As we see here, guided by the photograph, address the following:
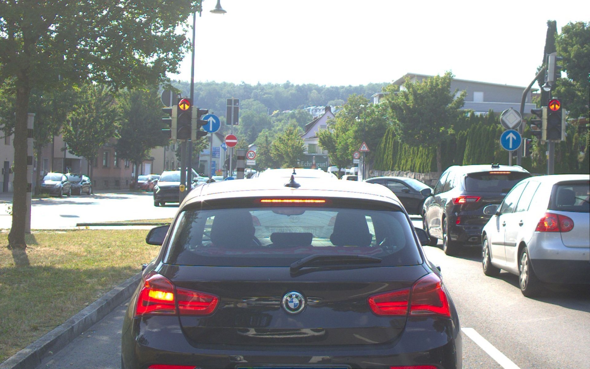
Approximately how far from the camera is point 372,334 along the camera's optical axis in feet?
16.0

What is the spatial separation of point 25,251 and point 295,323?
13105 millimetres

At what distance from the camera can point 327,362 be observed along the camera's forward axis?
15.8 ft

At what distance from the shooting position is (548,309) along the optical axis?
1178cm

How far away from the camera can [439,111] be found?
6124 centimetres

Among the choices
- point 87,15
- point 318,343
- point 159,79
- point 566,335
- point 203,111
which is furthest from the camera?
point 203,111

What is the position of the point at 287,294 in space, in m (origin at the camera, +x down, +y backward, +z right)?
(0.52, -4.87, -0.03)

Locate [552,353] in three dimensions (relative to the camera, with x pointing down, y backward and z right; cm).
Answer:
(143, -878, 216)

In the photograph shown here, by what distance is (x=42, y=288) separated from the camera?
40.1 ft

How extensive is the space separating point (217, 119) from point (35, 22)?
17776mm

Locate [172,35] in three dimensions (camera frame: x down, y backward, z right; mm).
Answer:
(-2285, -16735, -1912)

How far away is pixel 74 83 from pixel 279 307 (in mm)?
11505

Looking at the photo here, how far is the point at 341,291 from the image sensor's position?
4912mm

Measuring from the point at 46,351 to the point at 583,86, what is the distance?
51083 millimetres

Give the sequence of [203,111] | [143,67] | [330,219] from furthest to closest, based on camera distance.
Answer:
[203,111] > [143,67] > [330,219]

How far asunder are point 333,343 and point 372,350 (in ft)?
0.61

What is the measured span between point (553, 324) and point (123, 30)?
8417 millimetres

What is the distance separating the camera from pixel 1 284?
12597 millimetres

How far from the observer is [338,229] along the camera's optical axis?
16.9 ft

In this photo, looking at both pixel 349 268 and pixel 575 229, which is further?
pixel 575 229

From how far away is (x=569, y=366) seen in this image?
27.2 feet

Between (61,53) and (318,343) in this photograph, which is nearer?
(318,343)

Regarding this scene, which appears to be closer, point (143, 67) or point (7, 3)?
point (7, 3)
